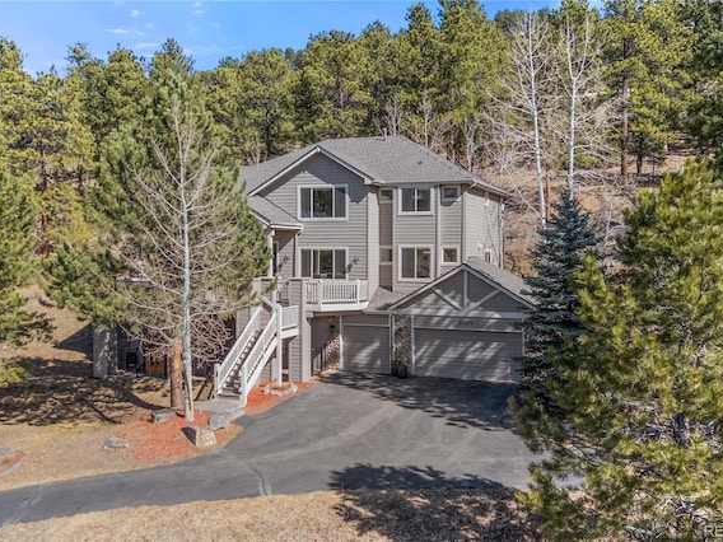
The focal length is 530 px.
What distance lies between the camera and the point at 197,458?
43.7 feet

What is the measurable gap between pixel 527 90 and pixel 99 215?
2093 cm

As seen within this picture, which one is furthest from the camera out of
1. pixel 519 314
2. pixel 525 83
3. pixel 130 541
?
pixel 525 83

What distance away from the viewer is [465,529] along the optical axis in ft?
31.0

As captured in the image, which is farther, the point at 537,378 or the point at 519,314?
the point at 519,314

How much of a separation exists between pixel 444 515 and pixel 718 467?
5569 millimetres

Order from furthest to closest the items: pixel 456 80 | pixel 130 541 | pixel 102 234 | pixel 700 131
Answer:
pixel 456 80, pixel 102 234, pixel 700 131, pixel 130 541

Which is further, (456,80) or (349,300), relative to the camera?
(456,80)

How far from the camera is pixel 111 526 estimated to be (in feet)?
32.4

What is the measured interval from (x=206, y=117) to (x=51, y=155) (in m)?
22.7

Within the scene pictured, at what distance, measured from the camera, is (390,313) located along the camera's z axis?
72.4ft

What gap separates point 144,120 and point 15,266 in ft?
20.3

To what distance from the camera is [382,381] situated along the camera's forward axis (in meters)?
21.1

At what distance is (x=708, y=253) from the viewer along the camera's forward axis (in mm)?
5605

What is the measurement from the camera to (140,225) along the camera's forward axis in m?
14.6

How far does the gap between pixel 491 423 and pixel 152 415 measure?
10.2m

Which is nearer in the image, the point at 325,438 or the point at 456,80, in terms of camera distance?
the point at 325,438

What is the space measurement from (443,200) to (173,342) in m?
12.7

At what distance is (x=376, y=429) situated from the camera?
15088 millimetres

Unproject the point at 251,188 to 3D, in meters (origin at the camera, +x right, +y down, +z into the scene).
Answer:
(-5.10, -3.82, 24.80)

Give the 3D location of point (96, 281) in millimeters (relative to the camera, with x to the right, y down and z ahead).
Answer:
(-7328, 298, 14893)

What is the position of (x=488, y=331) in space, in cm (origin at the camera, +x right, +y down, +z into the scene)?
(495, 236, 2047)

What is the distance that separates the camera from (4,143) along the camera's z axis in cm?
1748
